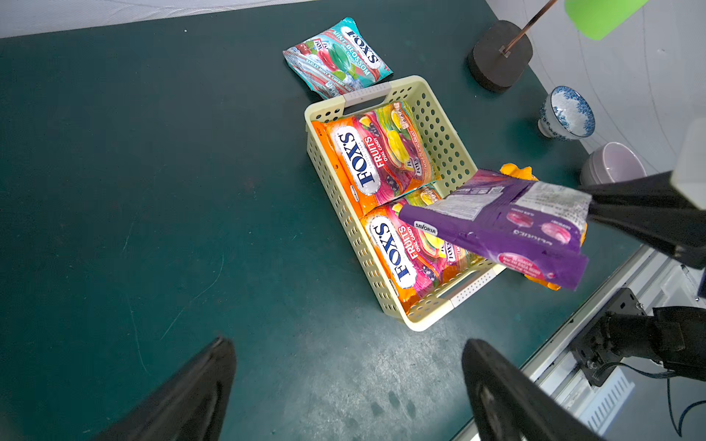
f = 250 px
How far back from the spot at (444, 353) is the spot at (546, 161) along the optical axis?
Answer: 0.163 m
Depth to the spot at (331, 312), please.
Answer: 0.337 m
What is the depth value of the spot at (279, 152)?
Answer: 0.379 m
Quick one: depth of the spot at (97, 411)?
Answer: 0.254 m
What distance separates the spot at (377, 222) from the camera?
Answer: 0.336 m
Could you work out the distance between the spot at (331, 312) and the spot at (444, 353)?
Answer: 0.177 m
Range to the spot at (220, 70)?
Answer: 0.388 m
